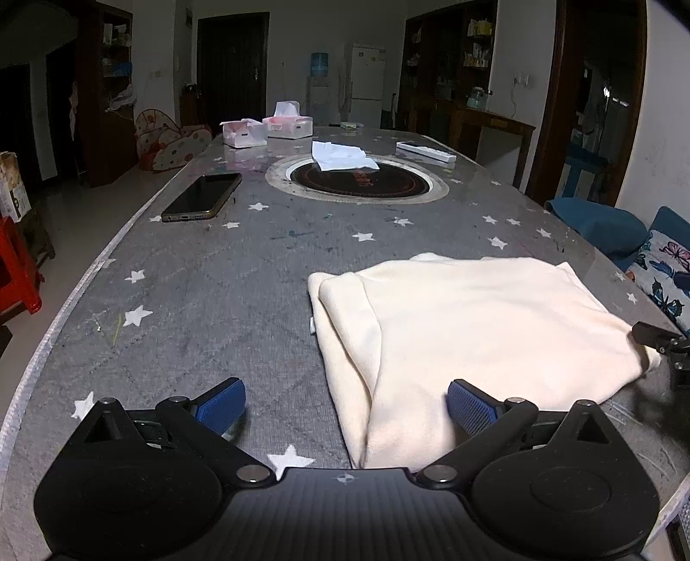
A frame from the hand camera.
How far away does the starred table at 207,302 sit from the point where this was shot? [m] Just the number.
0.238
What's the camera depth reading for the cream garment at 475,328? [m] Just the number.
0.201
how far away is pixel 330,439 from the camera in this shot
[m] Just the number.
0.159
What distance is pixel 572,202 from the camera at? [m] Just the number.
1.081
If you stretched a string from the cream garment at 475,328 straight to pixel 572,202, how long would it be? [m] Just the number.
1.326
